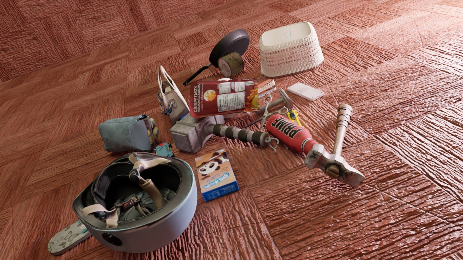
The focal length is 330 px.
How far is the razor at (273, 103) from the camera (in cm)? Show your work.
Edges: (257, 114), (283, 90)
True span across the line of sight ≈ 11.4 cm
Span in pixels = sqrt((283 - 257)^2 + (114 - 90)^2) = 35 px
Depth = focal length * true span / span in pixels = 330 * 11.4 / 35 = 107.5 cm
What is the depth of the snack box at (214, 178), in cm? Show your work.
Edges: (207, 154), (222, 196)
True span across the line of sight ≈ 11.4 cm
Span in pixels = sqrt((222 - 207)^2 + (196 - 154)^2) = 45 px
Depth = focal length * true span / span in pixels = 330 * 11.4 / 45 = 83.6 cm
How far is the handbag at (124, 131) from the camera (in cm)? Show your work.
Edges: (100, 136), (158, 128)
True span across the line of sight ≈ 19.1 cm
Span in pixels = sqrt((158 - 100)^2 + (136 - 128)^2) = 59 px
Depth = focal length * true span / span in pixels = 330 * 19.1 / 59 = 106.8 cm
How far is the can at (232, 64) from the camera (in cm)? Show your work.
Edges: (220, 70), (242, 59)
True span across the line of sight ≈ 10.6 cm
Span in pixels = sqrt((242 - 220)^2 + (70 - 59)^2) = 25 px
Depth = focal length * true span / span in pixels = 330 * 10.6 / 25 = 139.9 cm
